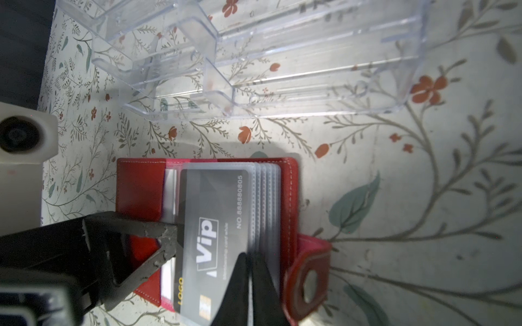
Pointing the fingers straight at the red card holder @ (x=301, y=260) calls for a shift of 22 mm right and 12 mm up.
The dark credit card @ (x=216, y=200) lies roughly 37 mm from the fingertips.
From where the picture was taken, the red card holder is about 83 mm away.
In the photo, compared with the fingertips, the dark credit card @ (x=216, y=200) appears higher.
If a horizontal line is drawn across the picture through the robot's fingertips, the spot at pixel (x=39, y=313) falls below it.
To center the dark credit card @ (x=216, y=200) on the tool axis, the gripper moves 21 mm left and 25 mm up.
